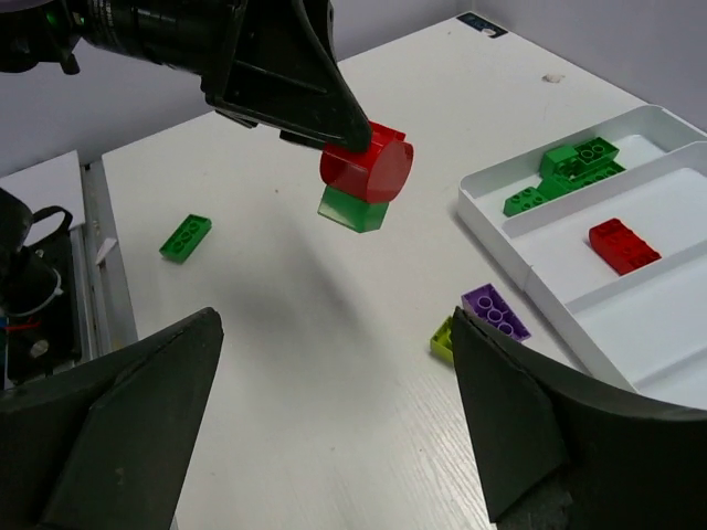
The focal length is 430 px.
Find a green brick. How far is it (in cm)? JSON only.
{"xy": [528, 198], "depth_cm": 46.9}
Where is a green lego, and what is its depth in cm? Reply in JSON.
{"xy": [192, 231], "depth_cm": 52.5}
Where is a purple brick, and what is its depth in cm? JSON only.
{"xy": [482, 303], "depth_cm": 40.5}
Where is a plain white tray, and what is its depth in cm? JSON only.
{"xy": [632, 326], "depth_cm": 38.3}
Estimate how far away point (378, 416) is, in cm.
36.9
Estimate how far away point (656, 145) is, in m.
0.517
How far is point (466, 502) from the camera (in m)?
0.321
